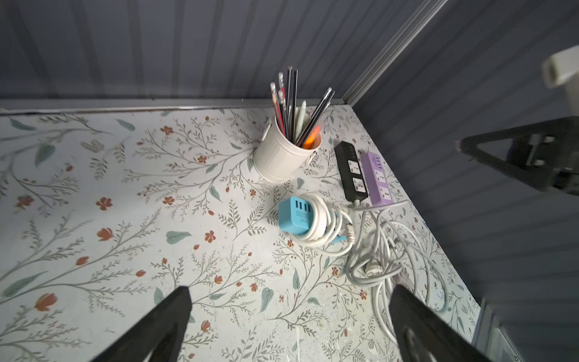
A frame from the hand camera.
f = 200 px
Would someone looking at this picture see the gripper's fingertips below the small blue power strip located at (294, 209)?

Yes.

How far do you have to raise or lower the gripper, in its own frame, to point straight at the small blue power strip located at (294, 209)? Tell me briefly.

Move the gripper 100 mm down.

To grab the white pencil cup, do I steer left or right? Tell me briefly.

left

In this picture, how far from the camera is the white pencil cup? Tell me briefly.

I'd estimate 358 mm.

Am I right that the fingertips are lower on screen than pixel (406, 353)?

No.

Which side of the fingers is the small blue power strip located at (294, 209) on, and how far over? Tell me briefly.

My estimate is 9 mm to the right.

